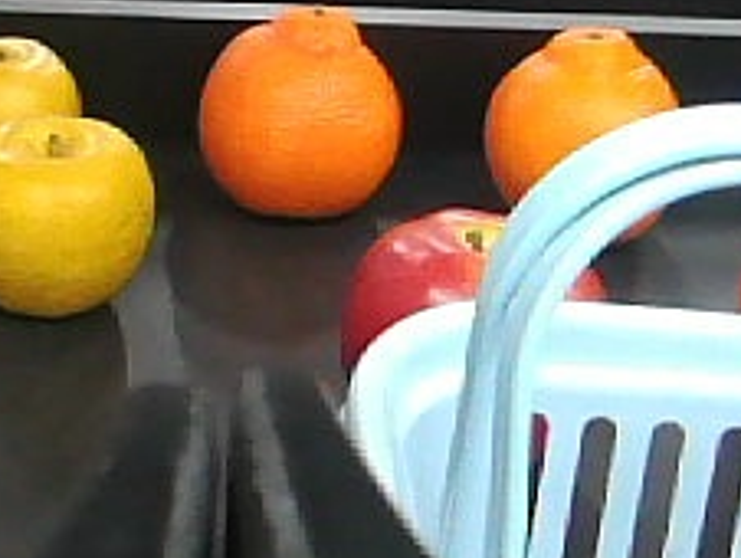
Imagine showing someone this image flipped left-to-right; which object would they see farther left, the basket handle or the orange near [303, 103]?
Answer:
the basket handle
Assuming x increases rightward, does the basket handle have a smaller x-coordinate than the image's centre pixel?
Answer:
no
